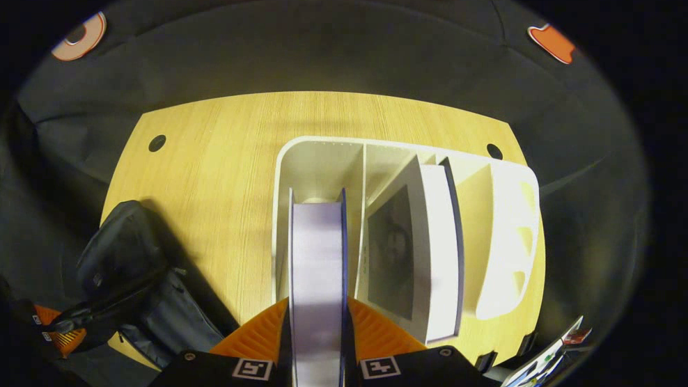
### Tell me the distance between point (241, 148) and the bookshelf at (310, 165).
Straight line: 0.227 meters.

### please estimate depth for point (232, 131)
0.418 meters, roughly.

### Point (127, 275) further away than point (155, 93)? Reply YES or NO.
NO

